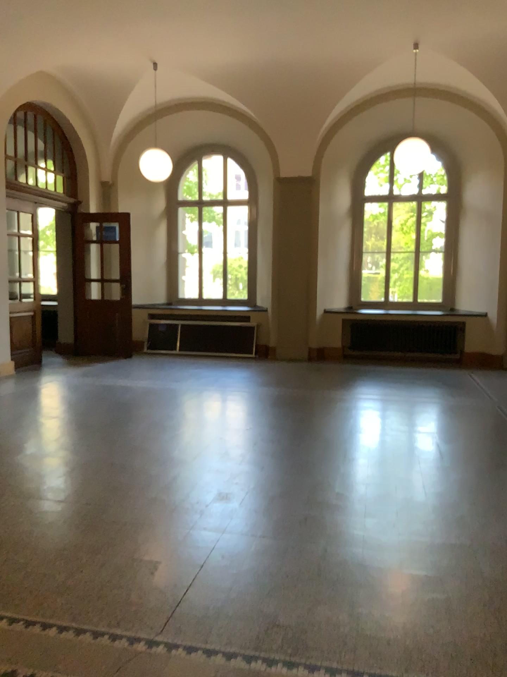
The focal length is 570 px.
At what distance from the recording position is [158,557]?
9.82 feet

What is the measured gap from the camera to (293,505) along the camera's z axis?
371 cm

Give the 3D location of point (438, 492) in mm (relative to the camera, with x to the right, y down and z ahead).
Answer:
(1300, 1123, 3965)

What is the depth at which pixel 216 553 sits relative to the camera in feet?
10.0

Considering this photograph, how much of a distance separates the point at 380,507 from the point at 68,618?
2042 mm

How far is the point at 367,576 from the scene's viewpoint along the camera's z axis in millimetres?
2834

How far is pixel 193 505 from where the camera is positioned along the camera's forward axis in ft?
12.1

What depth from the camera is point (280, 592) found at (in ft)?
8.77

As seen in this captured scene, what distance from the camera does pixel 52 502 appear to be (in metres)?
3.70

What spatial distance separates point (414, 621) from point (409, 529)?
946mm

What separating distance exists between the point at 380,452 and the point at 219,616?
8.83 ft

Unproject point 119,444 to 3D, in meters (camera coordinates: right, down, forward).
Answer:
(-1.18, 1.00, 4.99)

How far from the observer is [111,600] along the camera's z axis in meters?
2.60

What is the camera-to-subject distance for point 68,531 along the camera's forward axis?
10.8ft

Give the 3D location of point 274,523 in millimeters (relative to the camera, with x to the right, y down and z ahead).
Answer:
(134, 1163, 3430)
